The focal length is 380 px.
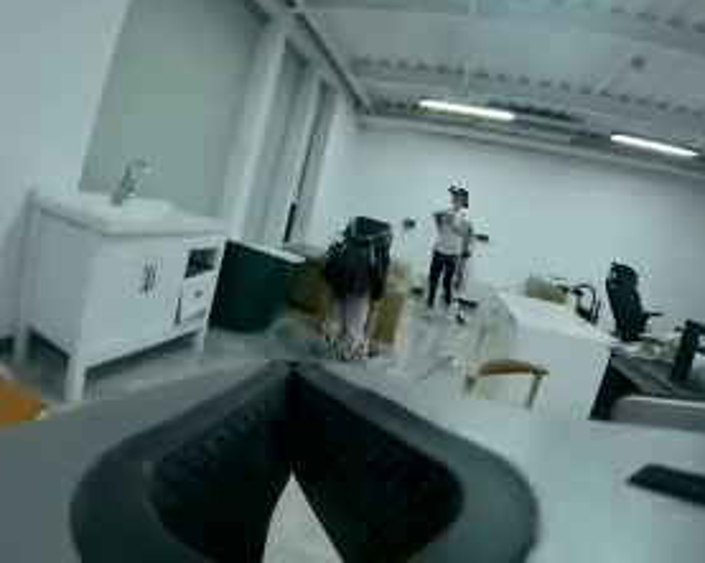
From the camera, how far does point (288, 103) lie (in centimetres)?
357.2

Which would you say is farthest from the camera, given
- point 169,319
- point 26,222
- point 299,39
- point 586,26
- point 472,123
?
point 472,123

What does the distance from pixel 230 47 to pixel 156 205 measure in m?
1.387

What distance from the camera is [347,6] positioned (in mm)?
2581

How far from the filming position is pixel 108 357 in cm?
147.4

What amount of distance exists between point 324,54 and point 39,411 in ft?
13.151

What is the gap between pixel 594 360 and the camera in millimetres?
2430

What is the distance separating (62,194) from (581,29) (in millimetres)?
3467

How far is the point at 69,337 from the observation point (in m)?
1.310

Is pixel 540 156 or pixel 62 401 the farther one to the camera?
pixel 540 156

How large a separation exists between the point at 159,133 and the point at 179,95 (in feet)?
0.996

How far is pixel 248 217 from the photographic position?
11.482 feet

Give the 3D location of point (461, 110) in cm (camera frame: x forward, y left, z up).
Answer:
(435.6, -140.6, 202.0)

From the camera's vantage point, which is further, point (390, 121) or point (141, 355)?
point (390, 121)

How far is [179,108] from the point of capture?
6.924 ft

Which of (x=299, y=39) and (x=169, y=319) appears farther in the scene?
(x=299, y=39)

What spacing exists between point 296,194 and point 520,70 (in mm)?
2893

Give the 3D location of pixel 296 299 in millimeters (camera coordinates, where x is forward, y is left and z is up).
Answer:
(3613, 516, -175)

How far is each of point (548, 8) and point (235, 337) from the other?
328.8 centimetres

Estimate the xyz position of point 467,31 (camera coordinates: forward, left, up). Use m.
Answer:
(2.961, -1.128, 2.182)

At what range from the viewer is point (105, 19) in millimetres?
1245

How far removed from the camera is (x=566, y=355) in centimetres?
245.6

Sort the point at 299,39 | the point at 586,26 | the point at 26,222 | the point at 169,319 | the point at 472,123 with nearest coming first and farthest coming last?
1. the point at 26,222
2. the point at 169,319
3. the point at 586,26
4. the point at 299,39
5. the point at 472,123
